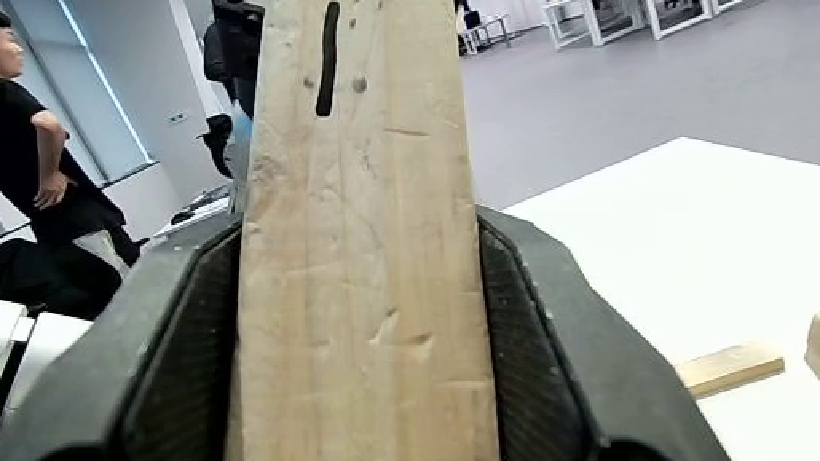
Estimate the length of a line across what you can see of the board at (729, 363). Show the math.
Real size ≈ 2.9 cm
Endpoints: (725, 349), (737, 387)
Size in the image = √((737 - 725)² + (387 - 349)²) = 40 px
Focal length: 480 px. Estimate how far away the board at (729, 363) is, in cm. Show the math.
Depth = focal length · real size / size in the image = 480 · 2.9 / 40 = 34.8 cm
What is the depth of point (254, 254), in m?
0.07
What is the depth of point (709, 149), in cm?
70.0
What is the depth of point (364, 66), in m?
0.08
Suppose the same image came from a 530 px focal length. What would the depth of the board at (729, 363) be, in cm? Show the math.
Depth = focal length · real size / size in the image = 530 · 2.9 / 40 = 38.4 cm
